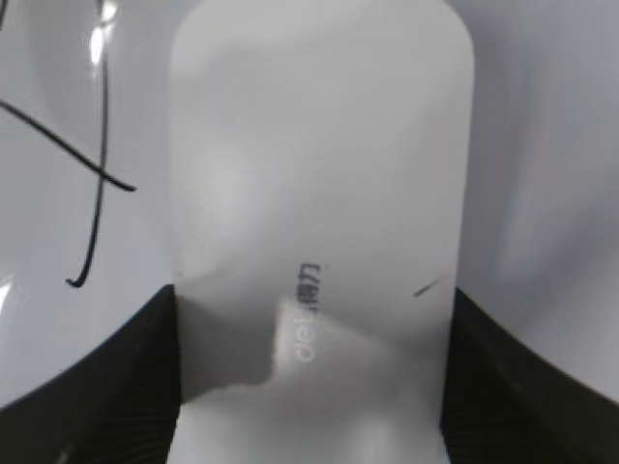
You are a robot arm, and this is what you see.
1. Roughly how far is the surface at (564, 351) from the eraser at (313, 232) in the actual scene?
I'd say 8.7 cm.
2. Quick check: how far is the surface at (426, 443) from the surface at (472, 171)?
They're about 6.6 cm apart.
3. Ranking the surface at (564, 351) and the surface at (348, 271) by distance from the camera, which comes out farther?
The surface at (564, 351) is farther.
4. How far does the surface at (426, 443) lie from the point of view of this shot?
Looks like 10.6 cm.
5. Distance of the surface at (329, 449) relative to the surface at (112, 165)?
It's about 9.1 cm.
